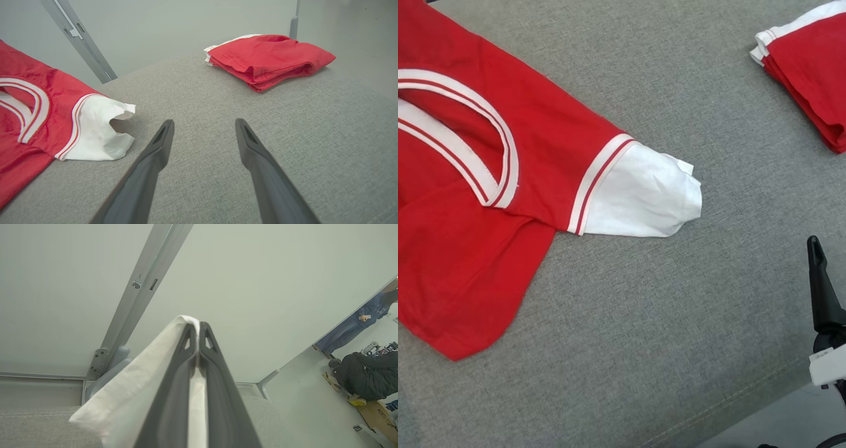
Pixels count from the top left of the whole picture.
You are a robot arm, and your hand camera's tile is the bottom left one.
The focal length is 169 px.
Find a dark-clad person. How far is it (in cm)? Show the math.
Position in the image: (371, 375)
Edges: (367, 356), (372, 400)
Size in the image = sqrt((372 - 367)^2 + (400 - 356)^2) = 44 px
Real size: about 53.0 cm
Distance from the camera = focal length * real size / size in the image = 169 * 53.0 / 44 = 203.6 cm
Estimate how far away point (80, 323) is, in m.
0.432
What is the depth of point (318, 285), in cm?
64.0
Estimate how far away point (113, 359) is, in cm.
56.1
